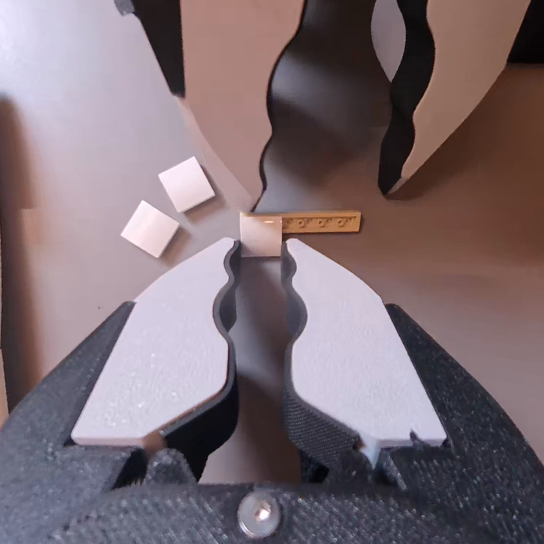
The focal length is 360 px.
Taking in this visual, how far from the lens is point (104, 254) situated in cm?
14.1

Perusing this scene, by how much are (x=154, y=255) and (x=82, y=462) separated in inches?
3.52

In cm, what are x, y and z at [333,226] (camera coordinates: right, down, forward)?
(2.4, -1.9, 14.8)

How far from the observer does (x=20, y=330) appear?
138mm

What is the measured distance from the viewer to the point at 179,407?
0.068 meters

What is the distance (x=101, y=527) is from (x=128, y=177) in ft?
0.403

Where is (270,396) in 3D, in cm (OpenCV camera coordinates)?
(-0.1, 5.2, 15.0)

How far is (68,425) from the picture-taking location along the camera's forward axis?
64 mm

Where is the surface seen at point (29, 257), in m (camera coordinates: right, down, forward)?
(-0.096, -0.006, 0.138)

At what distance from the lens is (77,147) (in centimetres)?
13.9

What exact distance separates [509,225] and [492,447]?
12.5cm

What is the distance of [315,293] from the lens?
0.326ft

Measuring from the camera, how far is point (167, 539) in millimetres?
47

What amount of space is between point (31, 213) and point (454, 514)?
15.9 cm

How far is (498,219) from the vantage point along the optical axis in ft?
0.517

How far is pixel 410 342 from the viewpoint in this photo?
8.5 cm
